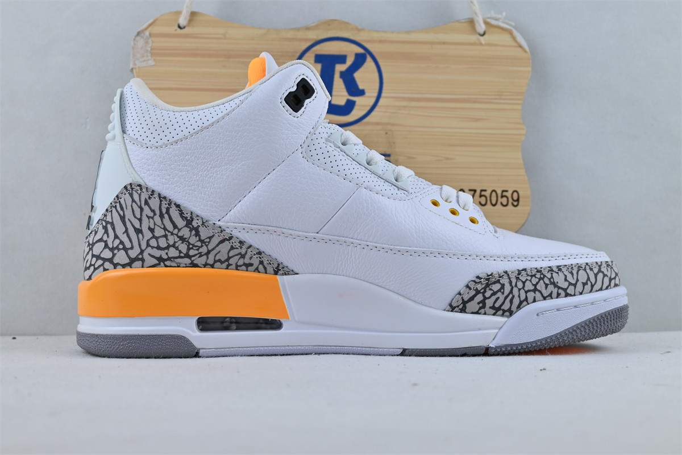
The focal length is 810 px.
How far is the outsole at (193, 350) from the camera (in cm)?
44.7
